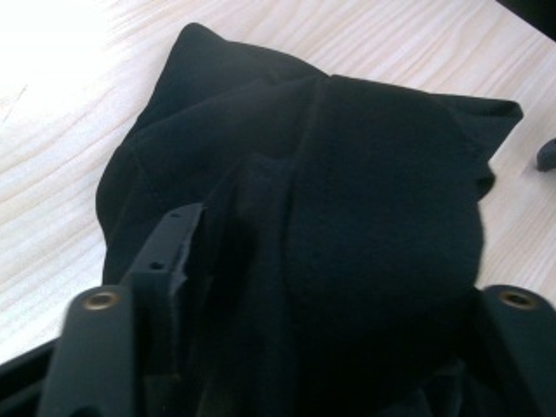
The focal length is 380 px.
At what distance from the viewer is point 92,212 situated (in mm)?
176

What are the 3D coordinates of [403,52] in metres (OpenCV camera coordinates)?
(0.085, -0.106, 0.264)

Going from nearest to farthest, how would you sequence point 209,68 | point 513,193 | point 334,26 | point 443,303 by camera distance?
point 443,303
point 209,68
point 513,193
point 334,26

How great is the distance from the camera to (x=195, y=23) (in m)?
0.226

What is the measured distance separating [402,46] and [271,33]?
92 millimetres

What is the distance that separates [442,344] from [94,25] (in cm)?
24.6

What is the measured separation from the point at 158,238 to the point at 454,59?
0.263 metres

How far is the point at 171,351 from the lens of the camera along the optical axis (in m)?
0.074

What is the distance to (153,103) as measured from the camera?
20.0 cm

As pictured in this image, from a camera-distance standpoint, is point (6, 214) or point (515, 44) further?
point (515, 44)

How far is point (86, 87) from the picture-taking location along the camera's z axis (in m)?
0.202

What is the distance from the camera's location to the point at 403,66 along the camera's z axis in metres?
0.259

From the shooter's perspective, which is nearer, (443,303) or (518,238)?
(443,303)

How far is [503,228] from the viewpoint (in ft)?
0.729

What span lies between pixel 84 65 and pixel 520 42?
306 millimetres

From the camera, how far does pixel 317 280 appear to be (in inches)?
2.95

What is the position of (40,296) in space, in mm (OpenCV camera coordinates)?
(-103, 38, 156)

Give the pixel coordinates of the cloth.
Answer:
(317, 200)
